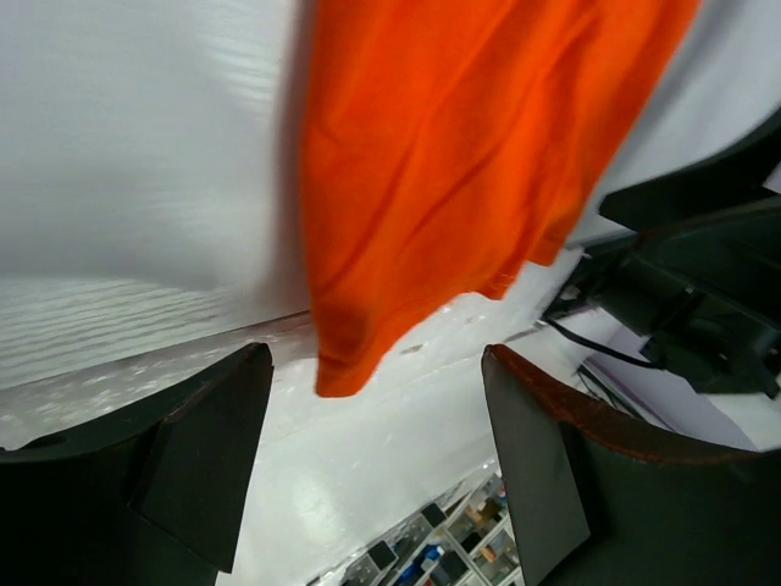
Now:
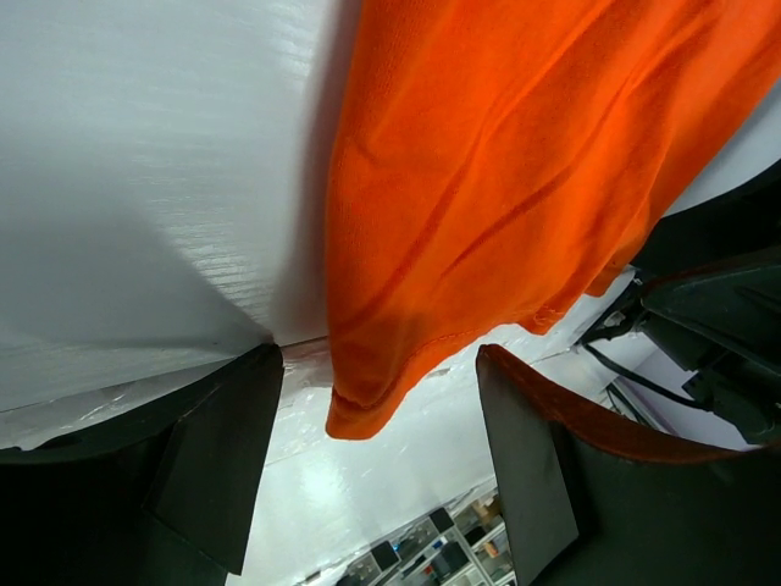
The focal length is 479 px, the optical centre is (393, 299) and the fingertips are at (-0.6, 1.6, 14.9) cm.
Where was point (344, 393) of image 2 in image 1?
[327, 352]
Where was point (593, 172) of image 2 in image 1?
[521, 146]
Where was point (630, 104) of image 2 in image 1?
[545, 85]
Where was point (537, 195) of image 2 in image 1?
[476, 168]
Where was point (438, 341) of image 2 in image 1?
[406, 307]
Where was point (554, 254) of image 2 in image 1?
[498, 221]
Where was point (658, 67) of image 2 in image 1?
[564, 52]
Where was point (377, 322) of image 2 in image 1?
[351, 285]
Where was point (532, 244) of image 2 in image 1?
[478, 213]
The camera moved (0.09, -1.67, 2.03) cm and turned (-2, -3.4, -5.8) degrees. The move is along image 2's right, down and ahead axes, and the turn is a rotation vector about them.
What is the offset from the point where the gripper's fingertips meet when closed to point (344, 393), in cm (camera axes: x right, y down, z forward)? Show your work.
In image 1: (327, 352)
Lens distortion: small
Without the rotation = (327, 352) rotated by (2, 3.4, 5.8) degrees = (352, 329)
Parallax in y = 329 - 393 = -64 px
Pixels from centre = 329 - 299 = 30 px
Depth = (focal length × move down - pixels from centre × move ahead) / parallax = (479 × (-1.67) - 30 × 2.03) / (-64) = (-799.93 - 60.9) / (-64) = -860.83 / (-64) = 13.5 cm
Right of the camera = (x - centre x) × depth / focal length = (344 - 393) × 13.5 / 479 = -1.4 cm
Down from the camera = (y - centre y) × depth / focal length = (393 - 299) × 13.5 / 479 = 2.6 cm
From the fingertips = (right, down, depth) - fingertips = (-1.4, 2.6, 13.5) - (-0.6, 1.6, 14.9) = (-0.8, 1.0, -1.4) cm
Would closing now pinch that exact spot? yes
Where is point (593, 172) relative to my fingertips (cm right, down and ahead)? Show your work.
In image 1: (521, 146)
Lens distortion: small
Without the rotation = (521, 146) rotated by (2, 3.4, 5.8) degrees = (570, 140)
Parallax in y = 140 - 172 = -32 px
Pixels from centre = 140 - 299 = -159 px
Depth = (focal length × move down - pixels from centre × move ahead) / parallax = (479 × (-1.67) - (-159) × 2.03) / (-32) = (-799.93 - (-322.77)) / (-32) = -477.16 / (-32) = 14.9 cm
Right of the camera = (x - centre x) × depth / focal length = (593 - 393) × 14.9 / 479 = 6.2 cm
Down from the camera = (y - centre y) × depth / focal length = (172 - 299) × 14.9 / 479 = -4.0 cm
From the fingertips = (right, down, depth) - fingertips = (6.2, -4.0, 14.9) - (-0.6, 1.6, 14.9) = (6.8, -5.6, 0.0) cm
Would closing now pinch that exact spot? no
